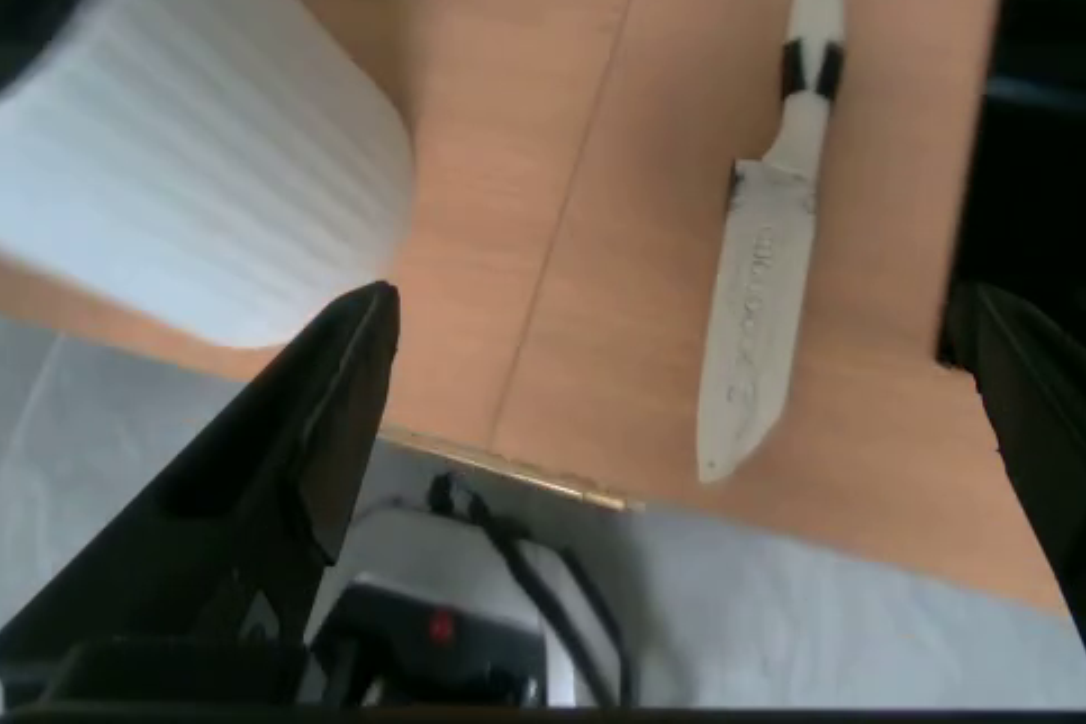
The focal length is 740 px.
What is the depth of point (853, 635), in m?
1.034
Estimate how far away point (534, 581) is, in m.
1.098
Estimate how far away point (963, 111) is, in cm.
39.2
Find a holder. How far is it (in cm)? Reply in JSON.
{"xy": [178, 163], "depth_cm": 24.9}
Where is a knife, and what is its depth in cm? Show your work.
Position in the image: (770, 286)
Edges: (726, 217), (813, 231)
Apparent size = √((813 − 726)² + (231 − 217)²) = 88 px
Physical size ≈ 4.5 cm
Depth = focal length × physical size ÷ apparent size = 740 × 4.5 ÷ 88 = 37.8 cm
